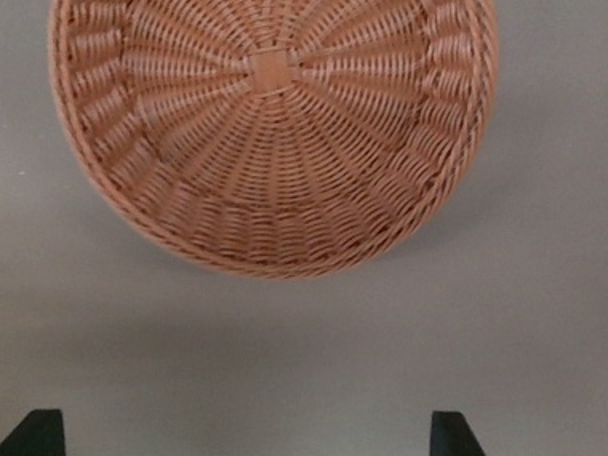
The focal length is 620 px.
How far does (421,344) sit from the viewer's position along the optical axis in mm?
536

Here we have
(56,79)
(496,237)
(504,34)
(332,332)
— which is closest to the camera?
(56,79)

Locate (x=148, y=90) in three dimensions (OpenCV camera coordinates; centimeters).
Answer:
(-11.5, -10.1, 45.3)

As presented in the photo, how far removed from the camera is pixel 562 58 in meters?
0.445

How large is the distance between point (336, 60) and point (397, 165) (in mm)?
88

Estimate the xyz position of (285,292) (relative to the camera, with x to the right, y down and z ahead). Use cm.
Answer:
(-1.6, 5.4, 52.2)

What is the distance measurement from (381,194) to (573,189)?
0.501 feet

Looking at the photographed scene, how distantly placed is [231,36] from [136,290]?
22.8cm

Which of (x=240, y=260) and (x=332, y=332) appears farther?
(x=332, y=332)

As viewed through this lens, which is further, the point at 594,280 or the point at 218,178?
the point at 594,280

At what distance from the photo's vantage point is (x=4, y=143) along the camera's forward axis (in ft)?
1.584

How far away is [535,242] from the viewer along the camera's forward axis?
49.8cm

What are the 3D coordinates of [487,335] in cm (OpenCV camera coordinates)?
(15.6, 9.1, 53.0)

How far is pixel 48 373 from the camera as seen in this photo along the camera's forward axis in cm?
56.1

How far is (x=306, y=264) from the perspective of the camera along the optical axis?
0.453 m

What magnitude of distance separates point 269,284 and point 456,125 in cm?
20.3

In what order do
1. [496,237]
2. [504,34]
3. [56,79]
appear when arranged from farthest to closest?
[496,237], [504,34], [56,79]

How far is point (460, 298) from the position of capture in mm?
518

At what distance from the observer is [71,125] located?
42.0cm

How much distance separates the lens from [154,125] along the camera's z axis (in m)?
0.462

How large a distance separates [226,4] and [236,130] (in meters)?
0.089

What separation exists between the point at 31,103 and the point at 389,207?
11.16 inches

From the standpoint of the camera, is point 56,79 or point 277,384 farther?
point 277,384
